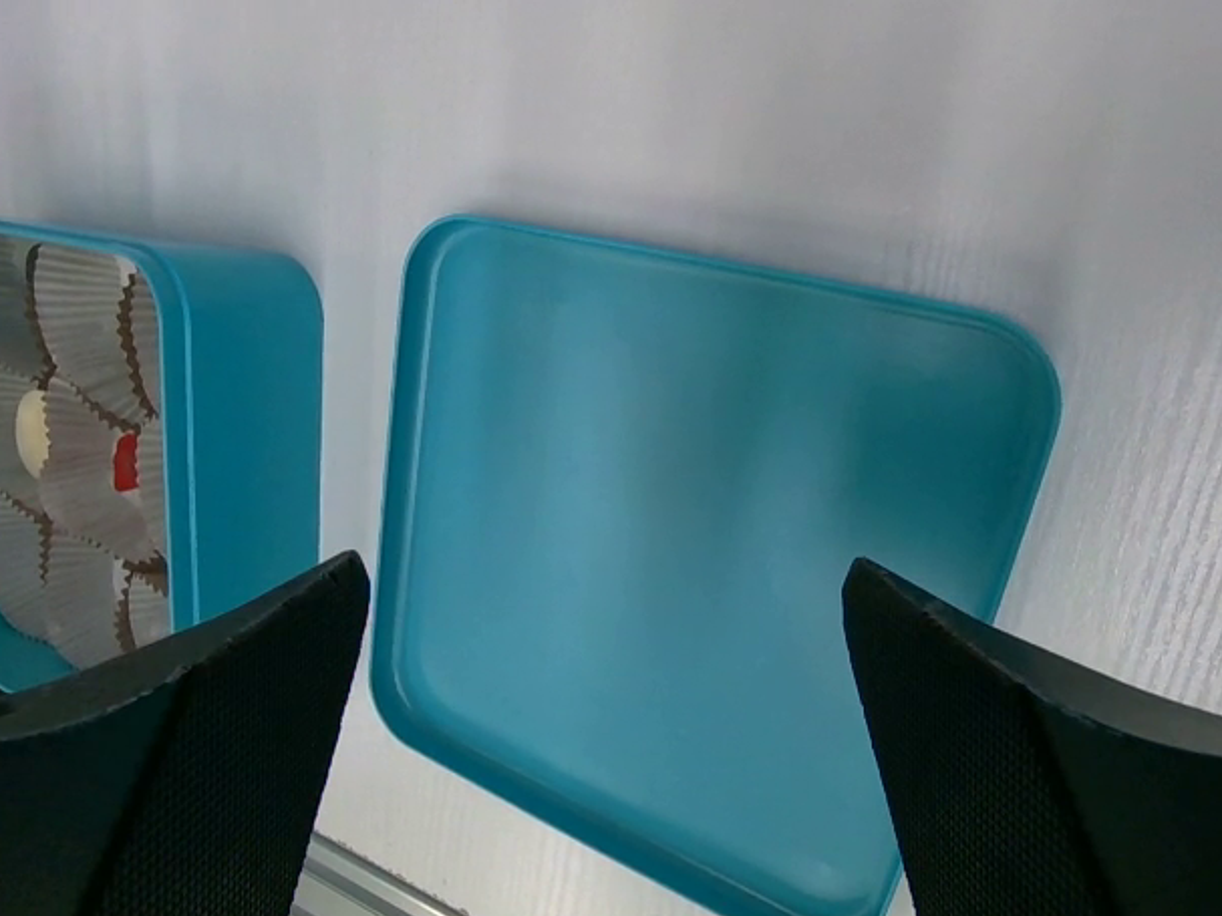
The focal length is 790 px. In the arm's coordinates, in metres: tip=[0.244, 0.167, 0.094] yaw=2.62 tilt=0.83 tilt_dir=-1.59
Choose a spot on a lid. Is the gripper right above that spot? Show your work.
Lid: at (651, 447)
Spot straight below the gripper: (741, 505)
Gap right in the image ~ -0.027 m
Gap up in the image ~ 0.015 m
Image right, in the arm's axes = (cos(yaw), sin(yaw)) = (cos(2.62), sin(2.62)) = (-0.867, 0.498)
Image up, in the arm's axes = (-sin(yaw), cos(yaw)) = (-0.498, -0.867)
Move = gap right * image right + gap up * image up = -0.027 * (-0.867, 0.498) + 0.015 * (-0.498, -0.867) = (0.016, -0.026) m
Target = tip + move = (0.244, 0.167) + (0.016, -0.026) = (0.260, 0.141) m
Distance to move = sqrt(0.016**2 + (-0.026)**2) = 0.031 m
Lined up (within 0.02 m)? 0.031 >= 0.02, so no
